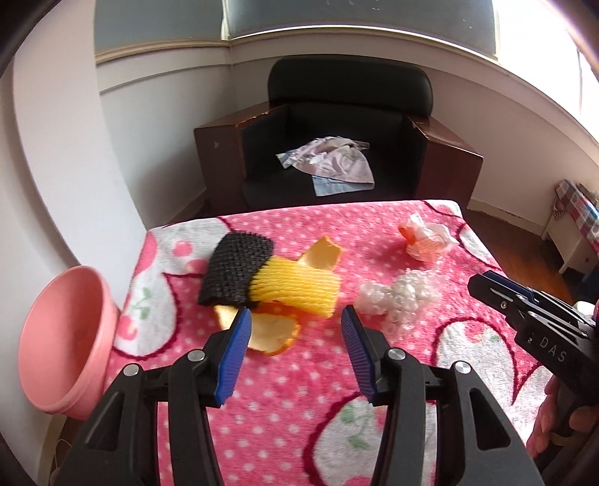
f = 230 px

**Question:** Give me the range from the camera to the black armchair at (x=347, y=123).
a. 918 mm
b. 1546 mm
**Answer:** a

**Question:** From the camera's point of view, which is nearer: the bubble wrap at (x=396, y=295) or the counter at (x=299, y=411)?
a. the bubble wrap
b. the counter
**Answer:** b

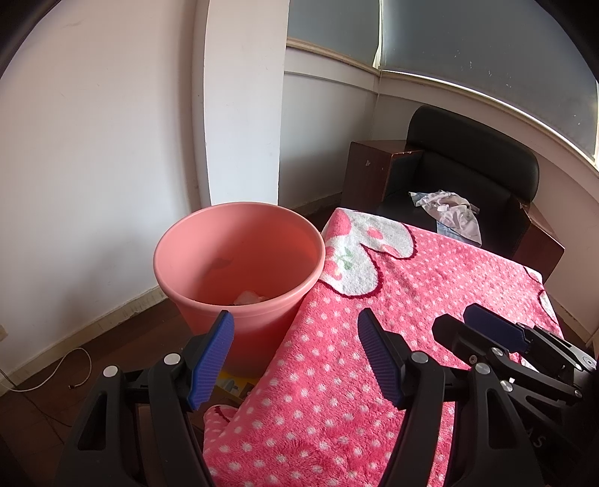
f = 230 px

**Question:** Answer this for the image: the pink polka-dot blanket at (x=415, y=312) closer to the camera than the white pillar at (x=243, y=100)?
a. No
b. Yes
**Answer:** b

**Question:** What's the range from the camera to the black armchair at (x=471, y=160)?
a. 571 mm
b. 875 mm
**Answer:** b

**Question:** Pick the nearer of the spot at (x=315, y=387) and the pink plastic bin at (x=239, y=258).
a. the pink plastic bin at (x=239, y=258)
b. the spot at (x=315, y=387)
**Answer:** b

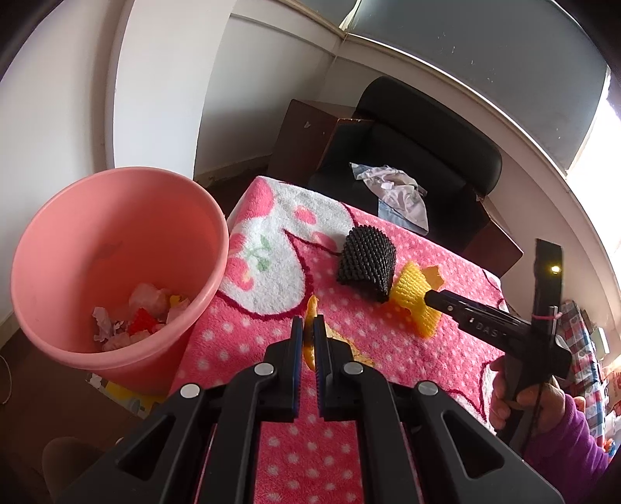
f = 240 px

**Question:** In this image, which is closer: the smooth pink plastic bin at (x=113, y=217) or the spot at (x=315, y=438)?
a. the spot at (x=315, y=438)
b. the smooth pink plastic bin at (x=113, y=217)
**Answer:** a

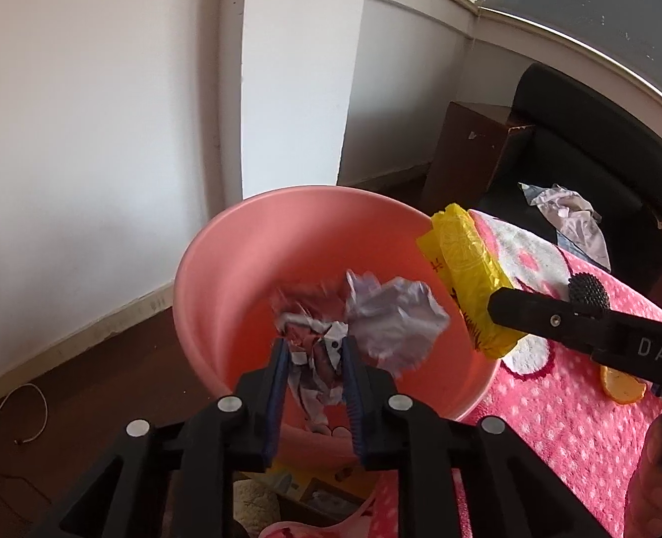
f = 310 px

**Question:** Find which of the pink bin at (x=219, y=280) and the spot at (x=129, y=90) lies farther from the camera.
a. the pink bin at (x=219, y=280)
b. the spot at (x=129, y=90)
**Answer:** b

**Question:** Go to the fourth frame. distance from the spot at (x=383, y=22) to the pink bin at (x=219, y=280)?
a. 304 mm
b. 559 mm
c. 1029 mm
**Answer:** c

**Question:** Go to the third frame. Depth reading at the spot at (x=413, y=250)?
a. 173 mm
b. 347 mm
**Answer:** b

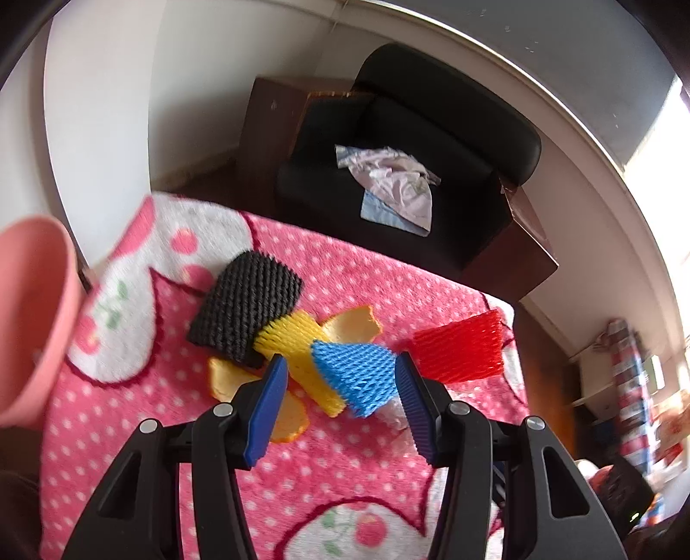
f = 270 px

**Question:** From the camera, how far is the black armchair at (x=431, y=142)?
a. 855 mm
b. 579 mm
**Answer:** a

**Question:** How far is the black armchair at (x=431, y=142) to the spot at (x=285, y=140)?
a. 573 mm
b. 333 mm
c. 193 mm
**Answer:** a

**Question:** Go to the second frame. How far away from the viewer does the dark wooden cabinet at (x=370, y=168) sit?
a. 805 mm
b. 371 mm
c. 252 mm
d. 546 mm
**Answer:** a

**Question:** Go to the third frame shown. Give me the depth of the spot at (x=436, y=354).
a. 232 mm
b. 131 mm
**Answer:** a

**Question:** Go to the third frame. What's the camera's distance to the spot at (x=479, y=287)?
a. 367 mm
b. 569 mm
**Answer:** a

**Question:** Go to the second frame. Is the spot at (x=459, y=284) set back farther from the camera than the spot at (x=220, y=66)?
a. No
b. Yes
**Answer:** a

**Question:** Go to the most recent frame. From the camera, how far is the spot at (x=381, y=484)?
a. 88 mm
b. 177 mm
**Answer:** b

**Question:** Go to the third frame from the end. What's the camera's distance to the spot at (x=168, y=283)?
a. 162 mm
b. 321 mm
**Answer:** b

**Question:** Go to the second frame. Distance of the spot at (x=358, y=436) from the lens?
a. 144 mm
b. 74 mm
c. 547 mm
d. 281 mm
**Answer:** a

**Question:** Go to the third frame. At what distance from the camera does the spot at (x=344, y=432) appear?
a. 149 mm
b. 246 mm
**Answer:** a

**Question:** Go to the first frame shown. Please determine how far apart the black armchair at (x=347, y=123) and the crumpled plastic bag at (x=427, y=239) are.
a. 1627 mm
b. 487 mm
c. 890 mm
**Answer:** c

